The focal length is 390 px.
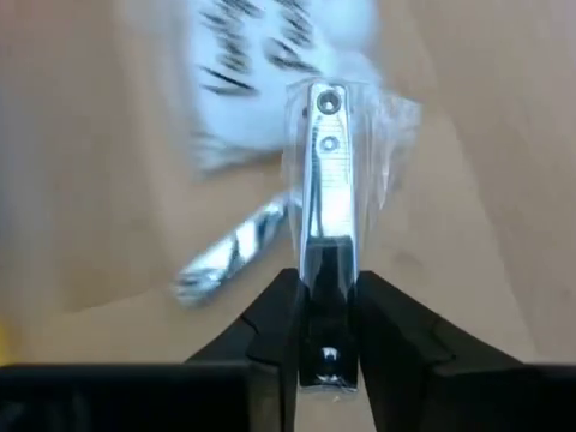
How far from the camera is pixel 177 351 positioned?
0.507ft

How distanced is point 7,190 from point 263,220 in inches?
4.37

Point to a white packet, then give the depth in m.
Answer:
(273, 48), 0.151 m

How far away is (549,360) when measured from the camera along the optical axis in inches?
6.23

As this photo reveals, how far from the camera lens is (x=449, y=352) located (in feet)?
0.200

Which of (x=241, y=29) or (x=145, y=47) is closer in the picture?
(x=241, y=29)

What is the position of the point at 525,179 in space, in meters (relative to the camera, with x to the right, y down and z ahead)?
(0.105, -0.016, 0.172)

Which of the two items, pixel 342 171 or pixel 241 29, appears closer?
pixel 342 171

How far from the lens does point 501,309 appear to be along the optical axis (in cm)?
16.1

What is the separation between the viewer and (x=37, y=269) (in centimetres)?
15.9

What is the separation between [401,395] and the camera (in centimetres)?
6.8

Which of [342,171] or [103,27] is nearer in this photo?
[342,171]

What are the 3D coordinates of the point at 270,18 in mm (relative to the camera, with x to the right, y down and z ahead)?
(-7, -77, 152)

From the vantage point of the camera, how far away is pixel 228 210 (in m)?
0.165

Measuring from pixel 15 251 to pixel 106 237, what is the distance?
3.8 centimetres

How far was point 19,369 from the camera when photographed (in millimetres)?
34

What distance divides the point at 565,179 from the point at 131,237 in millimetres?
191

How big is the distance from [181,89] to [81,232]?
7.6 cm
